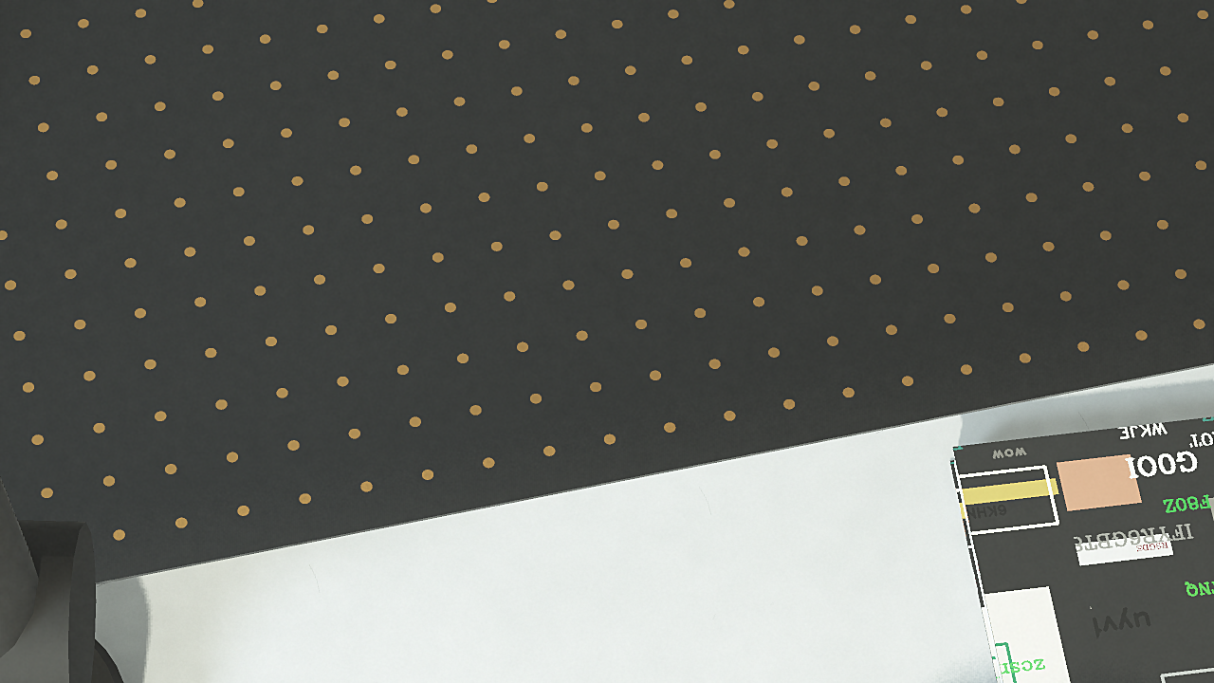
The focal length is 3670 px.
### distance from the surface at (894, 476) to the surface at (79, 481) (metres)? No need to be exact.
1.1 meters

### distance from the surface at (471, 134) to the surface at (135, 569) (metres)? No need to be exact.
0.4 meters

### distance from the surface at (962, 342) to the surface at (43, 549) (metres)? No need to be exact.
1.3 meters

### Camera-wise, the surface at (79, 481) or the surface at (403, 671), which is closer?
the surface at (403, 671)

### Is the separation between the surface at (962, 342) and the camera under 1 meter? True or false?
false

